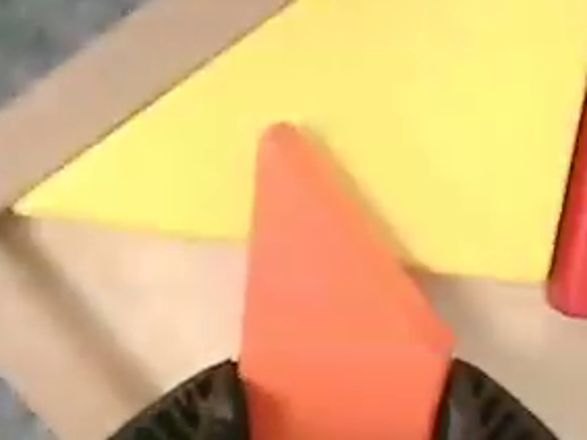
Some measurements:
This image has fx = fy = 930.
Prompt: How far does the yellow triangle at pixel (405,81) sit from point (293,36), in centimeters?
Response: About 1.5 centimeters, straight-line.

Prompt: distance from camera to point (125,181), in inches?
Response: It's about 4.7 inches away.

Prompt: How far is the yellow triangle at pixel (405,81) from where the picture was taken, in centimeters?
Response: About 11.9 centimeters from the camera.

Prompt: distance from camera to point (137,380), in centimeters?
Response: 12.6 centimeters from the camera.

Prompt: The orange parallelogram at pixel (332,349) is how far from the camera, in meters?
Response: The camera is 0.113 meters from the orange parallelogram at pixel (332,349).

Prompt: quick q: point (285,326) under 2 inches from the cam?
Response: no

